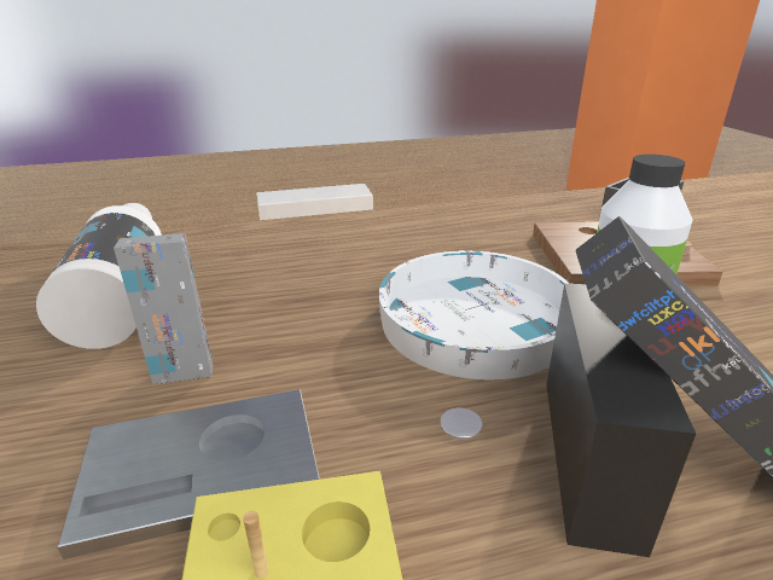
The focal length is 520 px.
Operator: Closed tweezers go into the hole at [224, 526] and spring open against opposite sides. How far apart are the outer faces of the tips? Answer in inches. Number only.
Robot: 0.5
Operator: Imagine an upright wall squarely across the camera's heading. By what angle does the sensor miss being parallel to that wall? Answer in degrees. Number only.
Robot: 29
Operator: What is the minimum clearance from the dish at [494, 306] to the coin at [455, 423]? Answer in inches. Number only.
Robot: 1.2
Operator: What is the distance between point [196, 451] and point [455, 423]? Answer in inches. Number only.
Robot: 5.4
